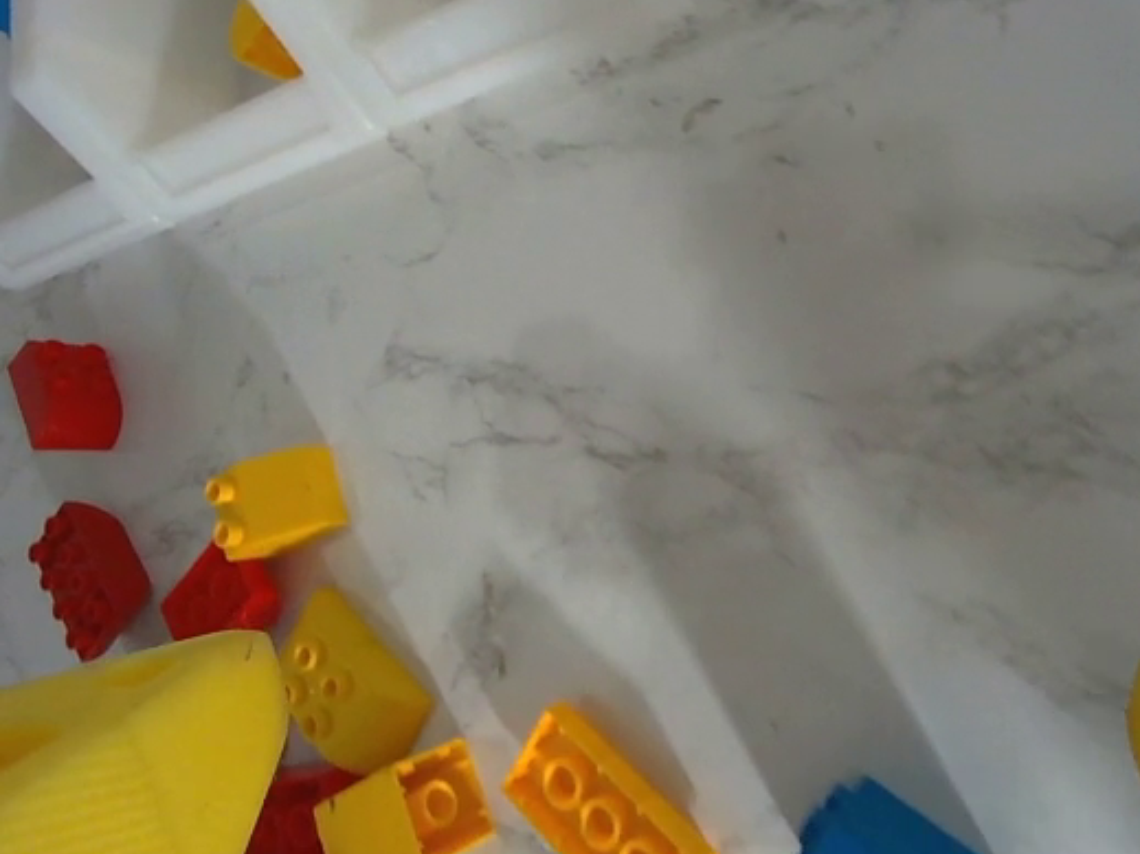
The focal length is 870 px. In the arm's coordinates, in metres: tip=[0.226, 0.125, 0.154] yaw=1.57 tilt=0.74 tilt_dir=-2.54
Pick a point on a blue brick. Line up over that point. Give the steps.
Blue brick: pixel (890, 837)
Where the gripper would land: (972, 574)
Offset right in the picture ≈ -0.018 m
Offset up in the picture ≈ -0.060 m
Picture right, in the arm's axes = (cos(yaw), sin(yaw)) = (cos(1.57), sin(1.57)) = (0.001, 1.000)
Picture up, in the arm's axes = (-sin(yaw), cos(yaw)) = (-1.000, 0.001)
Move = offset right × picture right + offset up × picture up = -0.018 × (0.001, 1.000) + (-0.060) × (-1.000, 0.001) = (0.060, -0.018) m
Target = tip + move = (0.226, 0.125) + (0.060, -0.018) = (0.286, 0.107) m
Length of the move = √(0.060² + (-0.018)²) = 0.063 m
Lined up before moving (within 0.02 m)? 0.063 ≥ 0.02, so no
